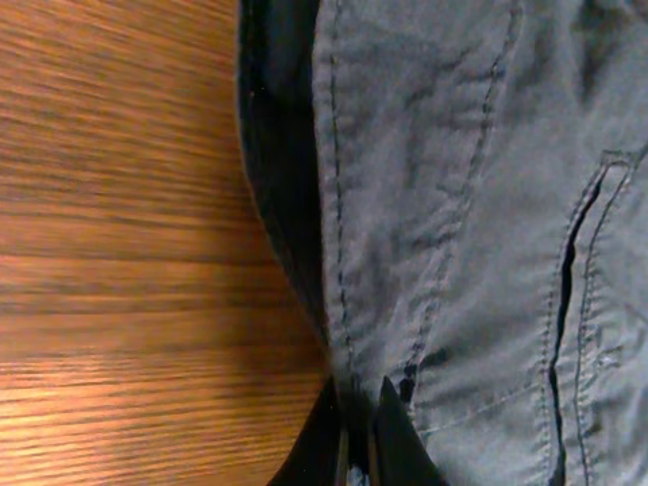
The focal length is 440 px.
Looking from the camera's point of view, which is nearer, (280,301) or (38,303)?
(38,303)

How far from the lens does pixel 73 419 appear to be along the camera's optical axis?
10.0cm

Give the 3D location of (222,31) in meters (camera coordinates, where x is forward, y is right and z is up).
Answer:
(0.101, -0.023, 0.047)

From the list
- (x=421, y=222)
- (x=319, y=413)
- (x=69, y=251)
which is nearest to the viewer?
(x=319, y=413)

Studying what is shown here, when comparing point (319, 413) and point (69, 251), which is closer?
point (319, 413)

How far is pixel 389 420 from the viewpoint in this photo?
0.233 feet

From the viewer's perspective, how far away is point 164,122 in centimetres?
9.9

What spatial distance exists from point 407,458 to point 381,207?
6.4cm

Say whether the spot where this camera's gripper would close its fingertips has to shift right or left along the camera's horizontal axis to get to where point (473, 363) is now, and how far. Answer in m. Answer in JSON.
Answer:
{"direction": "right", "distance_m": 0.037}

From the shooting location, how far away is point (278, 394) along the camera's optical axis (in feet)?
0.393

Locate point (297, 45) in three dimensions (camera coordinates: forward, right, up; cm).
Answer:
(9.9, -0.6, 4.4)

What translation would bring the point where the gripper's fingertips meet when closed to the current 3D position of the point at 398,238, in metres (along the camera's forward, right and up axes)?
(0.017, 0.012, 0.035)

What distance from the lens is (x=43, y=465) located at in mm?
99

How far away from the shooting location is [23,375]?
95 millimetres

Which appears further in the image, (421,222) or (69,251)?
(421,222)

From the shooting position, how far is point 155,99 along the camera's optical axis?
0.319 feet

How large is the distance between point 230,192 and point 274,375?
0.163ft

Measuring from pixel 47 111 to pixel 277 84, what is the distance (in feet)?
0.150

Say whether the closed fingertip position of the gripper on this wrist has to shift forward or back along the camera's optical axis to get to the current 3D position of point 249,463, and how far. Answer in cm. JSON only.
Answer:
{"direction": "forward", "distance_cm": 2.4}

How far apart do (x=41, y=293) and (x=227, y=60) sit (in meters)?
0.064

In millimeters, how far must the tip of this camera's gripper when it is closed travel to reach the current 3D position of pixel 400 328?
24

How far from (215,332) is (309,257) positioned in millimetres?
30

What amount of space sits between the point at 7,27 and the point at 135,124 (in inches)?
1.02

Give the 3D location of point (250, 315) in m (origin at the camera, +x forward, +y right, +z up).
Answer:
(0.113, -0.018, -0.018)

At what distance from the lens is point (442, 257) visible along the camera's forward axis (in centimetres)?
12.0

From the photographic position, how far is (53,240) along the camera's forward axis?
0.094m

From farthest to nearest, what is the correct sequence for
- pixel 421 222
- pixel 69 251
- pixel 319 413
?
pixel 421 222 → pixel 69 251 → pixel 319 413
